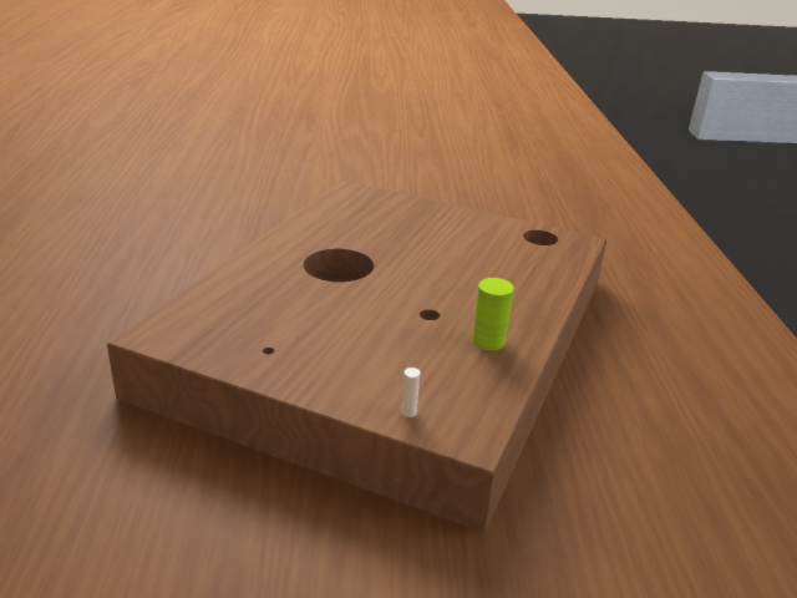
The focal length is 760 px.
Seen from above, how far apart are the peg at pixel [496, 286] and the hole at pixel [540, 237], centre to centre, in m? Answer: 0.094
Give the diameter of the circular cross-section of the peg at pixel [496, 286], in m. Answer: 0.012
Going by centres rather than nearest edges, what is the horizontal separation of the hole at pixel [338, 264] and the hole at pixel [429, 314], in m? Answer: 0.052
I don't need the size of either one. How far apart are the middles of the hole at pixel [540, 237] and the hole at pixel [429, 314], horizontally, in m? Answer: 0.090
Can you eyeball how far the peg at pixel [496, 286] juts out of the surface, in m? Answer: 0.023
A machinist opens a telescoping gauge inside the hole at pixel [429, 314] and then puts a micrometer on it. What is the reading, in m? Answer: 0.008
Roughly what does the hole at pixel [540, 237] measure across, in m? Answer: 0.016
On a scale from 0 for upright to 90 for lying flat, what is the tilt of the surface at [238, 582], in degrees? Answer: 90
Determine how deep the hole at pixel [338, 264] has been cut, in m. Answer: 0.015
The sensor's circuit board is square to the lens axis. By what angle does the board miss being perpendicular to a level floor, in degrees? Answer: 31
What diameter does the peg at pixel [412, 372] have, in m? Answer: 0.005
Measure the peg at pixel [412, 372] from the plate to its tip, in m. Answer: 0.015
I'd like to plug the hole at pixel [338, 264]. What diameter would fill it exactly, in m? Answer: 0.030
